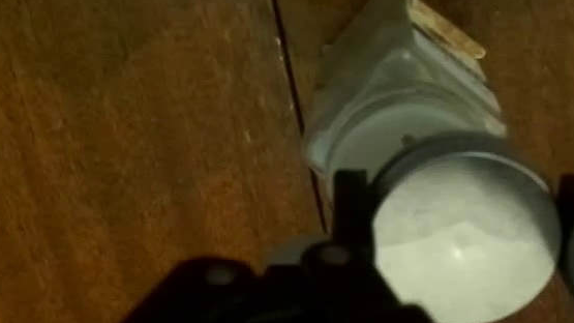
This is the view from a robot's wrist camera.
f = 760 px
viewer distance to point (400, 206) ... 159mm
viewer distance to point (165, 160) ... 298mm
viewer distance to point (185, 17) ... 274mm
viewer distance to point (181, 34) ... 277mm
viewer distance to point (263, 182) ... 298mm
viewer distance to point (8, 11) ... 278mm
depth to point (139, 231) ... 312mm
